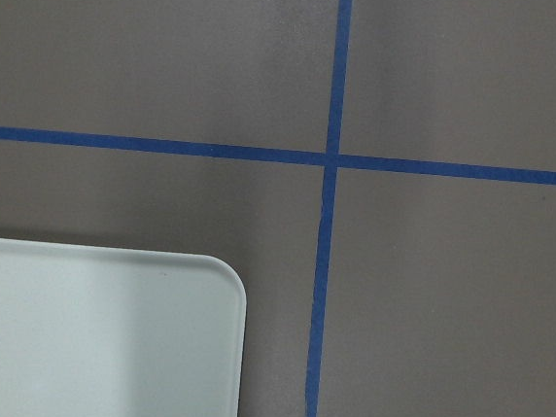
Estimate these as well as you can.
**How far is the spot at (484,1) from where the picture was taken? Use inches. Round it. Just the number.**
14

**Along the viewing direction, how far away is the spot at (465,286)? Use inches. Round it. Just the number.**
13

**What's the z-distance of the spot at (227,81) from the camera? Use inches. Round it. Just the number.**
14

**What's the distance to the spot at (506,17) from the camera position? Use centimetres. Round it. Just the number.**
34

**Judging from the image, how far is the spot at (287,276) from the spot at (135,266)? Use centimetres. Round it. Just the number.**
12

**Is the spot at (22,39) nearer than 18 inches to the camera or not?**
yep

